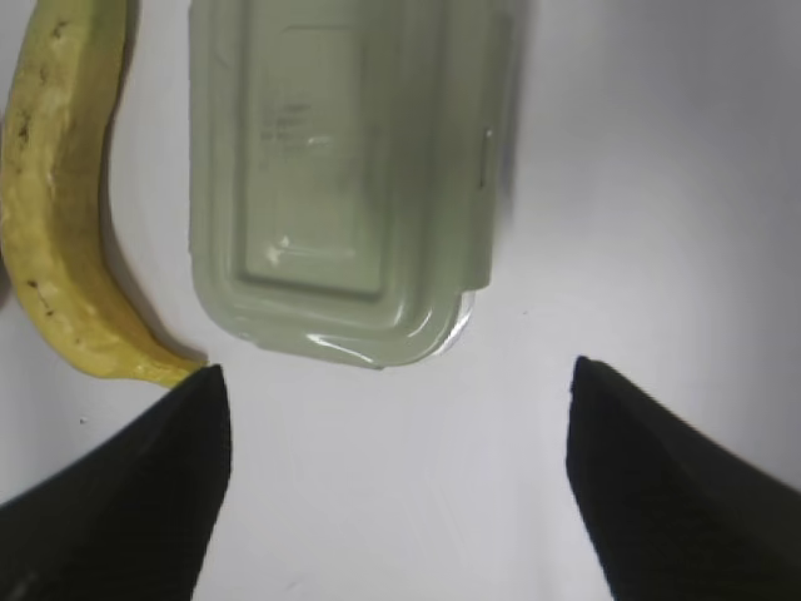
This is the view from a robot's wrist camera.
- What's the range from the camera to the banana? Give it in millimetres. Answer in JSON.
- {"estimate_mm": 271}
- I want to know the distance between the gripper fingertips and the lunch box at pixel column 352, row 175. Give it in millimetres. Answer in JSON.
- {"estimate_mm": 91}
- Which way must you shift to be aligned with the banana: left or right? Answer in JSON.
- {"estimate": "left"}
